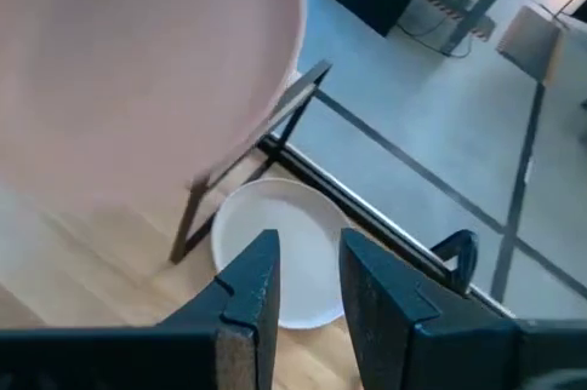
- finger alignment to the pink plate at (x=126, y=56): 4.0 inches to the left / 1.6 inches up
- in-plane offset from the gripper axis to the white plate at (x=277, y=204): 0.4 inches to the left / 6.0 inches down
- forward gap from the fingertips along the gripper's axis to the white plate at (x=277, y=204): 14.5 inches
